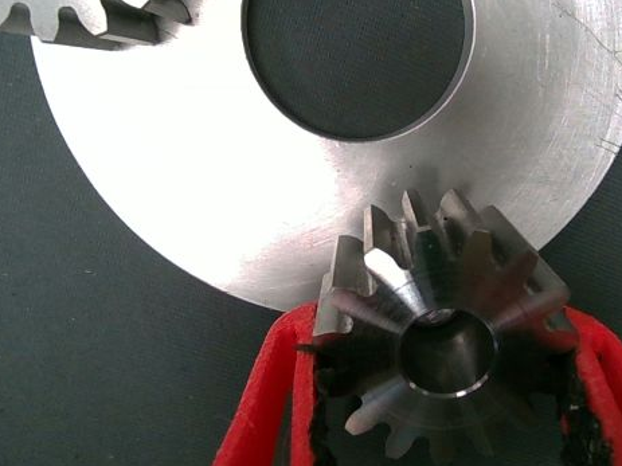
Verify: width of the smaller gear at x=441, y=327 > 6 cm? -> no
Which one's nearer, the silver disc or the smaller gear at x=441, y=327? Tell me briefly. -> The smaller gear, by the look of it.
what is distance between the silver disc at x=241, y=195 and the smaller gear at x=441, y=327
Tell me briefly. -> Close to 6.1 cm.
